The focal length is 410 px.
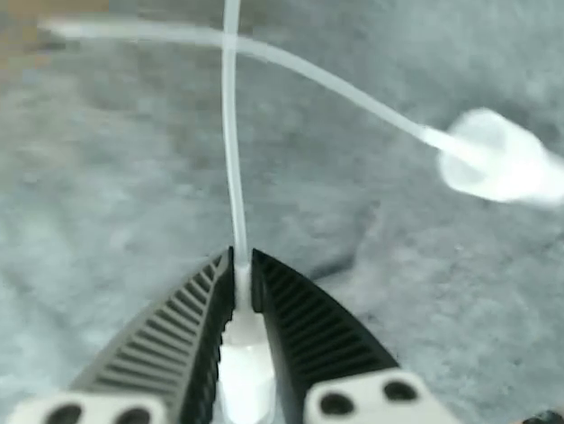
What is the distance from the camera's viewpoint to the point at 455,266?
0.463 ft

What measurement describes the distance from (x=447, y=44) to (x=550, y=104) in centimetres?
3.6

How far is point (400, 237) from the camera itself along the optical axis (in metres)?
0.137

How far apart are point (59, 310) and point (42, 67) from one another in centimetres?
8.6

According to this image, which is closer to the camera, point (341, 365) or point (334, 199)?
point (341, 365)

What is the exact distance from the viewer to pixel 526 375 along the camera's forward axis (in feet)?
0.527

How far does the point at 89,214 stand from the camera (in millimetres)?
136

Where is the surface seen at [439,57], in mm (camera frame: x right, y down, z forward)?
(44, -44, 116)

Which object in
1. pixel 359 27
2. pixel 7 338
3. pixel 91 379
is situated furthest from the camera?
pixel 7 338

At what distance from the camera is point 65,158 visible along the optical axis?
0.423ft

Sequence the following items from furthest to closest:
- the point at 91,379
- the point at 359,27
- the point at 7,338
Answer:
the point at 7,338 → the point at 359,27 → the point at 91,379

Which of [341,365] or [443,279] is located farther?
[443,279]

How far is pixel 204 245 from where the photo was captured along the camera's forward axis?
140 millimetres

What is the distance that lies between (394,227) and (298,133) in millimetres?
45

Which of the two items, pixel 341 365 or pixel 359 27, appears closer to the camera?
pixel 341 365

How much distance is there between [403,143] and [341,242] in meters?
0.038

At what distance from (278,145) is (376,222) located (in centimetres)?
4.2

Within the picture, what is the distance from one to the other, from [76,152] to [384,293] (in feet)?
0.373

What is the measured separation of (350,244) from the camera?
13.8 centimetres

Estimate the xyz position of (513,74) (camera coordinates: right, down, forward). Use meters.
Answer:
(0.066, -0.039, 0.117)

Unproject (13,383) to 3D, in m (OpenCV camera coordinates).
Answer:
(-0.111, 0.071, 0.165)

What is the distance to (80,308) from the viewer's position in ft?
0.493

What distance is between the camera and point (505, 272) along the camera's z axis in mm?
142
